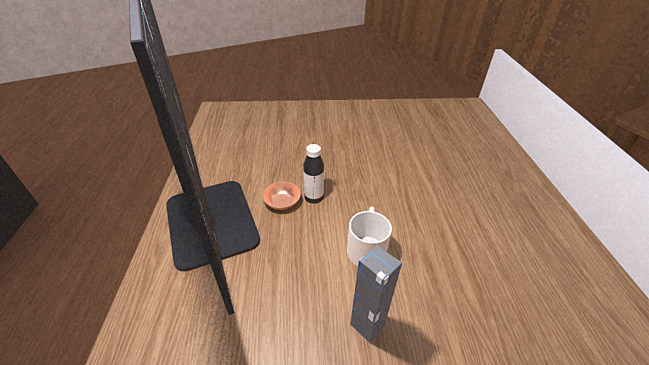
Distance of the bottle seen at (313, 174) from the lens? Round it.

73 cm

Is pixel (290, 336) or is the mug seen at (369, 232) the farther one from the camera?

the mug seen at (369, 232)

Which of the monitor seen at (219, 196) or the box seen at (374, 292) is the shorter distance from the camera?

the box

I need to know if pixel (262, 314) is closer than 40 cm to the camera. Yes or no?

no

